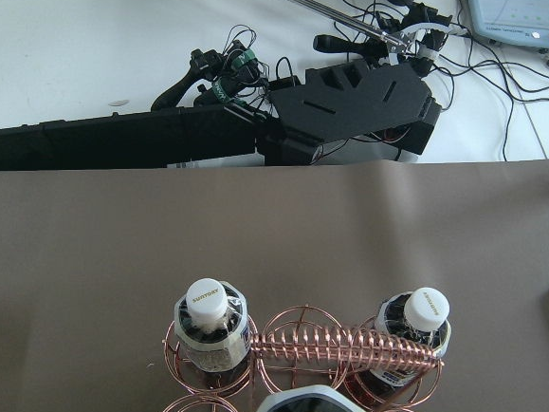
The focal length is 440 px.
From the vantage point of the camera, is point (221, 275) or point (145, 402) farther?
point (221, 275)

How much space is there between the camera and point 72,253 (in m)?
0.565

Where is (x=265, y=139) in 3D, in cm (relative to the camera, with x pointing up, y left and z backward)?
(10.3, 1.5, -68.3)

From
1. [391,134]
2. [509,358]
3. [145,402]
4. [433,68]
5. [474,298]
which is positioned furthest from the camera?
[433,68]

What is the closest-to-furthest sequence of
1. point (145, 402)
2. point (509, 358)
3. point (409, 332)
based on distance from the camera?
point (409, 332)
point (145, 402)
point (509, 358)

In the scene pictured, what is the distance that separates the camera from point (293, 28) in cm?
91.4

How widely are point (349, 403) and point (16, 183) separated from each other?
1.909 feet

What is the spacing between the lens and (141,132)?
2.090 ft

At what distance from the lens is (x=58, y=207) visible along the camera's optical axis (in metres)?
0.596

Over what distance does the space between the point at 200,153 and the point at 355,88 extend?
26.3 cm

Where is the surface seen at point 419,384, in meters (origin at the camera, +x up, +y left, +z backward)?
(-0.204, -0.166, -0.499)

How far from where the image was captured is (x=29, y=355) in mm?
505

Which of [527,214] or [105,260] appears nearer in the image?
[105,260]

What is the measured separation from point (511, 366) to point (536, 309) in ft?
0.286

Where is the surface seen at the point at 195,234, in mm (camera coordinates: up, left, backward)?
(-38, 104, -585)

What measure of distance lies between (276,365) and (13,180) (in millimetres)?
433

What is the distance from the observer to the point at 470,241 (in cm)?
59.9

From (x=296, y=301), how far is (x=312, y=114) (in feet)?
0.918

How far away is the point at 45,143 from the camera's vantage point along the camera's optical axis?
0.618 m

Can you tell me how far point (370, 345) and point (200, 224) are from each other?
36.7 cm

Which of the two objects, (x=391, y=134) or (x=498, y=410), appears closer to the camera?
(x=498, y=410)

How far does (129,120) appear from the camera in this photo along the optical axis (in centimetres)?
61.1

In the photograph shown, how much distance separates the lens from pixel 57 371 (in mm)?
498
